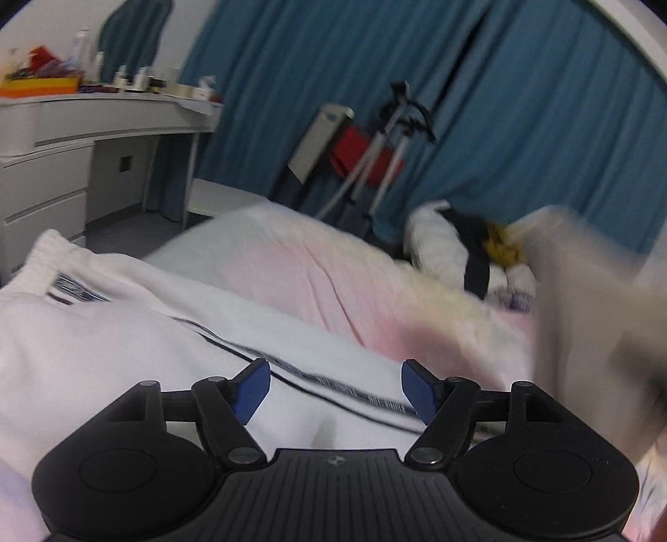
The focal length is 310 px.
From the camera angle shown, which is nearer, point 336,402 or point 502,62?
point 336,402

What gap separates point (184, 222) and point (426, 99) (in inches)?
60.49

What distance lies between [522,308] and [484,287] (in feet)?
0.664

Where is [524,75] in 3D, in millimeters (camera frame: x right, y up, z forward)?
(1000, 1153, 1149)

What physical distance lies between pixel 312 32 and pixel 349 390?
1.720 metres

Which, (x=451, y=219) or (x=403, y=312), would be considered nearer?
(x=403, y=312)

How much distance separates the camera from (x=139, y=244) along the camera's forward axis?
4.724 ft

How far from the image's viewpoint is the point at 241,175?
1625mm

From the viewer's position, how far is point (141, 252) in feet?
4.570

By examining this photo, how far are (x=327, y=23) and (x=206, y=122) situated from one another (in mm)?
829

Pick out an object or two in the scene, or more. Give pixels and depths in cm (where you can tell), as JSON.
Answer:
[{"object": "folded tripod", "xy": [369, 154], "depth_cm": 128.4}, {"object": "white garment", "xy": [125, 334], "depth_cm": 19.9}, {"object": "white dresser", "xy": [50, 167]}, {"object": "bed", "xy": [292, 259], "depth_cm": 48.0}]

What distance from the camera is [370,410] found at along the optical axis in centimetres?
29.9

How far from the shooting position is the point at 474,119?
132.4cm

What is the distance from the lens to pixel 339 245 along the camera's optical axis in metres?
0.589

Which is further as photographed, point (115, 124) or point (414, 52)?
point (414, 52)

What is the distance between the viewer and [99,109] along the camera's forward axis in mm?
652

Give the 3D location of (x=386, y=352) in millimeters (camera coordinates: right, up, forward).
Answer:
(64, -80, 400)

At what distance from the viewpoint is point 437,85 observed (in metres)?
1.303
